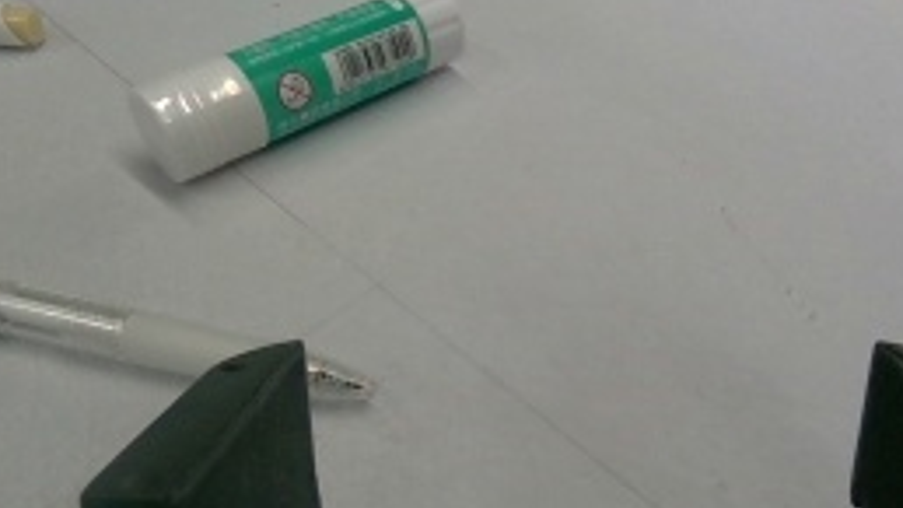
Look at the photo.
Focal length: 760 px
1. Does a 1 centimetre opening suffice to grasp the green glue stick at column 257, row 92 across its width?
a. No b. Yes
a.
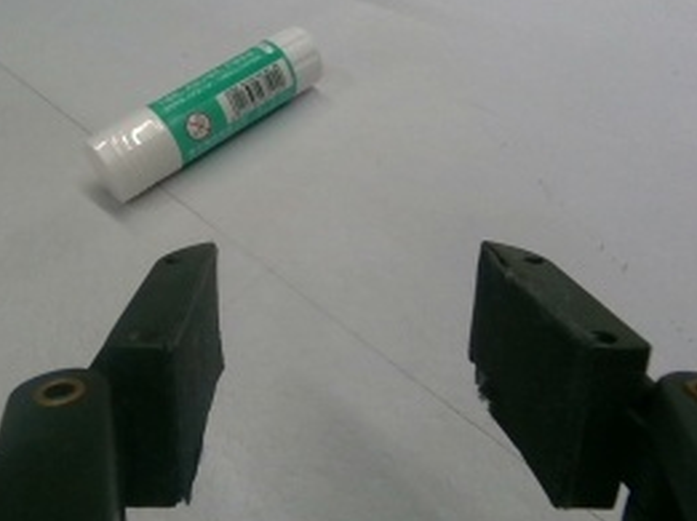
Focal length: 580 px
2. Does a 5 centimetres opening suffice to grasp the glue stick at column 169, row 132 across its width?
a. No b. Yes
b.
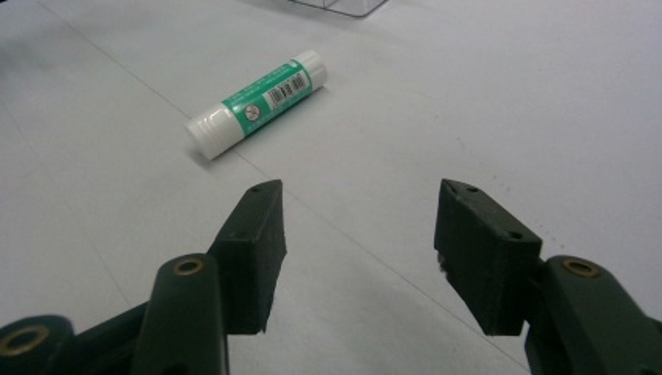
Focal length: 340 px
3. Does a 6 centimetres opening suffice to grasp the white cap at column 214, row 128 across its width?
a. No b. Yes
b.
